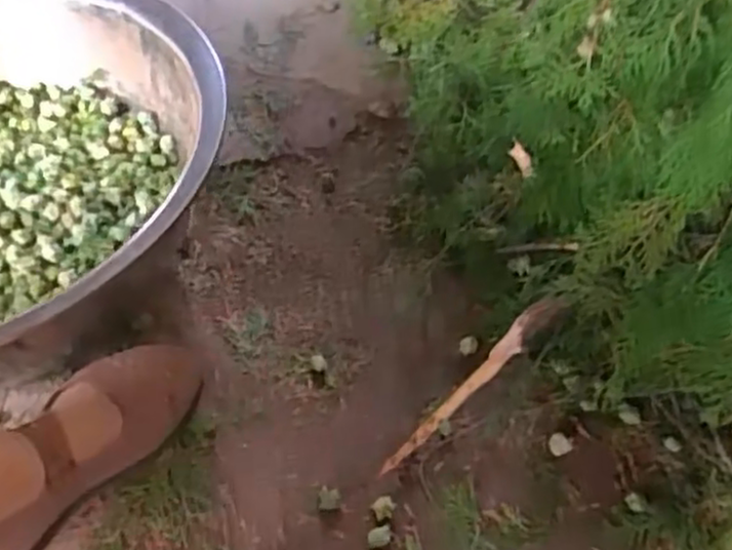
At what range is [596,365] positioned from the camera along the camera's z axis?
0.623m

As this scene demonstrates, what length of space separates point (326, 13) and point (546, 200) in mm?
476

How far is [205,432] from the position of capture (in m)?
0.593

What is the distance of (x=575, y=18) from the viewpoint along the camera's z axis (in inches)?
24.70

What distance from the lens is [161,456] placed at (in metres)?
0.585

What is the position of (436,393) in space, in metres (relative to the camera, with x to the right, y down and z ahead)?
(0.058, 0.098, 0.626)

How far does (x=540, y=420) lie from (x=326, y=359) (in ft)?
0.603

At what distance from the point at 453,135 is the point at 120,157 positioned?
33.4 centimetres

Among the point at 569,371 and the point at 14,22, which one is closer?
the point at 569,371

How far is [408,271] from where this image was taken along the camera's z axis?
0.717 m

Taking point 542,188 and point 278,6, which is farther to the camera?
point 278,6

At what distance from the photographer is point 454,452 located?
0.586 m

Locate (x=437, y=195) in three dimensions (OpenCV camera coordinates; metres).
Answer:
(0.071, -0.079, 0.759)

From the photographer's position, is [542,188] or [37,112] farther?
[37,112]

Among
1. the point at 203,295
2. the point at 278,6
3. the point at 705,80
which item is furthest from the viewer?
the point at 278,6

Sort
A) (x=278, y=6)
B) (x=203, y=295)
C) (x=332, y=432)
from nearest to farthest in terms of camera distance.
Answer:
(x=332, y=432)
(x=203, y=295)
(x=278, y=6)

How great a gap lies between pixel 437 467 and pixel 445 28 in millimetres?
528

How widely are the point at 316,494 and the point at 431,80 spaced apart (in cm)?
45.2

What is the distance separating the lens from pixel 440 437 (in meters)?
0.591

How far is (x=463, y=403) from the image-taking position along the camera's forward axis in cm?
60.2

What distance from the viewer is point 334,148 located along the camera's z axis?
82.4cm

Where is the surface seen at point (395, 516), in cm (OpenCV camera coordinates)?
(2.1, 17.3, 54.6)

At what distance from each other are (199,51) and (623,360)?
41.9cm
